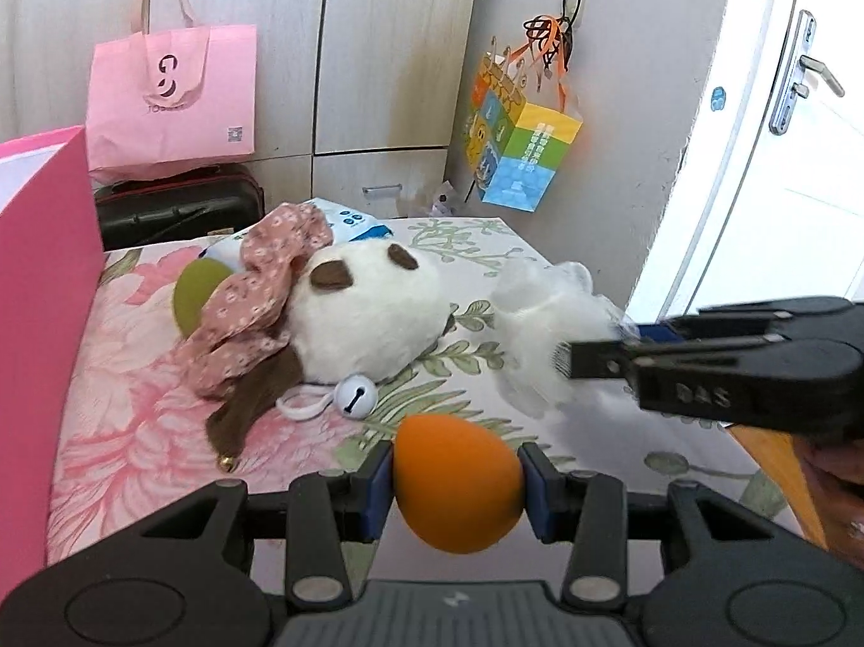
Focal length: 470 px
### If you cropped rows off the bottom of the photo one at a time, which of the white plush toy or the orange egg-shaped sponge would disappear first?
the orange egg-shaped sponge

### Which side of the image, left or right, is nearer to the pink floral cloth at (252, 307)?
left

